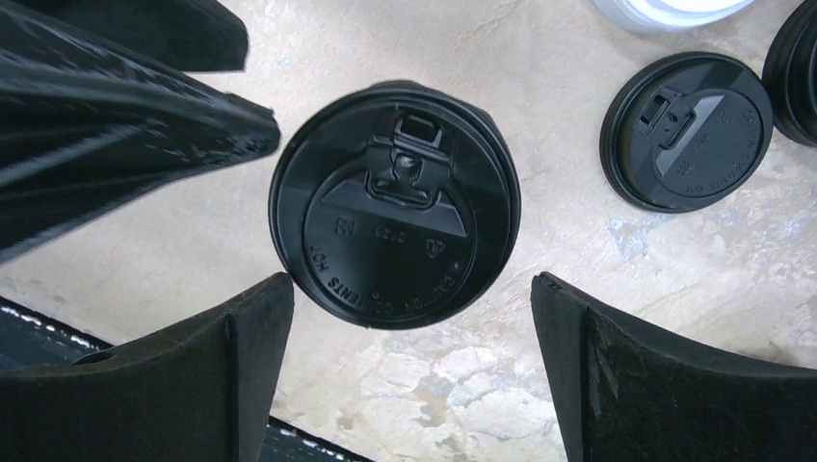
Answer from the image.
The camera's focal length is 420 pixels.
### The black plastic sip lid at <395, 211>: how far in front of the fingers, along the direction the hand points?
0.014 m

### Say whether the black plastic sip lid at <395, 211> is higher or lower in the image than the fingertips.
Higher

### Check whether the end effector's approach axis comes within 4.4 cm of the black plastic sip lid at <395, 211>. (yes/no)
Yes

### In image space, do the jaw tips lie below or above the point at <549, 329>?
Above

